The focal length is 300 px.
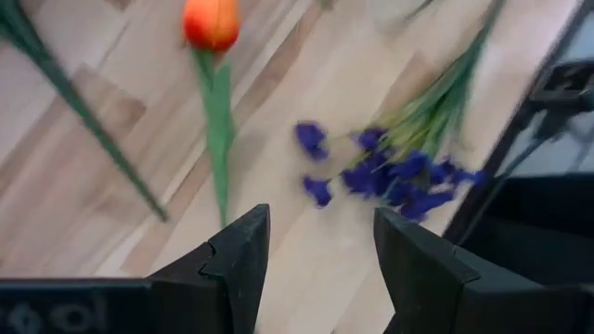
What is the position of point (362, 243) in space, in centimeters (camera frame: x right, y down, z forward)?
(5.5, 6.5, 26.2)

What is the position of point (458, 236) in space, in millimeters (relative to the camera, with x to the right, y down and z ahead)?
(158, 66, 296)

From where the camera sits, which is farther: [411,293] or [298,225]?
[298,225]

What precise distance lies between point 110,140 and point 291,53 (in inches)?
5.43

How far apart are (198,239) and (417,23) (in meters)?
0.253

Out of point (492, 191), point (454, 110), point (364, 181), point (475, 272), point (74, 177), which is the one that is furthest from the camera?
point (492, 191)

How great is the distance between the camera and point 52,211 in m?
0.183

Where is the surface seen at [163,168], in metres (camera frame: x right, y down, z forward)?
(-0.091, -0.001, 0.203)

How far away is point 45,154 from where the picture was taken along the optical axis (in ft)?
0.585

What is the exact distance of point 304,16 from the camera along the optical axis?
0.739 ft

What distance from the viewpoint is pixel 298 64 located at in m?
0.227

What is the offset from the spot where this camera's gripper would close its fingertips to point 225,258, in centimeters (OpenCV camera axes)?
(-2.7, 0.1, -4.2)

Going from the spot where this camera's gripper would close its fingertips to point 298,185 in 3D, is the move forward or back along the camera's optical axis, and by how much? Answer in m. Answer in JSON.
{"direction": "forward", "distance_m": 0.128}

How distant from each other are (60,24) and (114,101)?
5.0 centimetres

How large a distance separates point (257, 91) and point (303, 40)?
5.3cm

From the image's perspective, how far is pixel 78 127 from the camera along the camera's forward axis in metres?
0.183

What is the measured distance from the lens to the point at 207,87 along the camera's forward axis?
8.15 inches

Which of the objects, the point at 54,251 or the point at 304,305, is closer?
the point at 54,251

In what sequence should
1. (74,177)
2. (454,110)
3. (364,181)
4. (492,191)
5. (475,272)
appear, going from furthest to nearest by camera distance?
(492,191), (454,110), (364,181), (74,177), (475,272)

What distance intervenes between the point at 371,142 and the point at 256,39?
0.362 feet

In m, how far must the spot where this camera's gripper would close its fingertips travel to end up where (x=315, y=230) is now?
0.140

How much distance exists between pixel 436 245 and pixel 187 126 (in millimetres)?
178

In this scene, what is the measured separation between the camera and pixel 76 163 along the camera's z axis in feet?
0.605

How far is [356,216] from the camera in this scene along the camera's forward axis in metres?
0.258

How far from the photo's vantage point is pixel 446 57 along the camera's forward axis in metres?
0.274

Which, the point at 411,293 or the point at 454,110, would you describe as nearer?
the point at 411,293

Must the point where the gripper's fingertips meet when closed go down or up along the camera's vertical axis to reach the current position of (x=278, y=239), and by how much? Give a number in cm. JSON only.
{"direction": "down", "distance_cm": 3.6}
